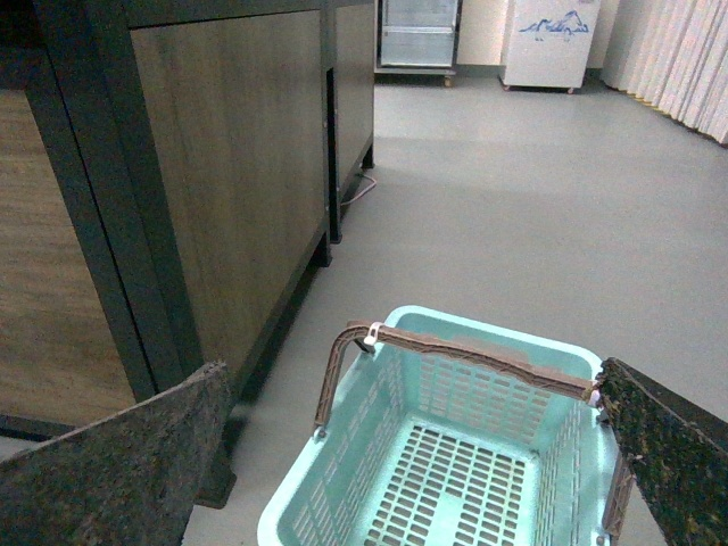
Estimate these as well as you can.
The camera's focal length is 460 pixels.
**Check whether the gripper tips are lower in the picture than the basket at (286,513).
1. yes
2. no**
2

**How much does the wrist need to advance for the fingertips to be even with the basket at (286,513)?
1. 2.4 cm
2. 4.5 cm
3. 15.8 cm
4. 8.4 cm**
3

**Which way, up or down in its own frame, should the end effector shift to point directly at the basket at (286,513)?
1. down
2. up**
1

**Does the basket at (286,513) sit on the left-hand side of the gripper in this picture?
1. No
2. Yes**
2

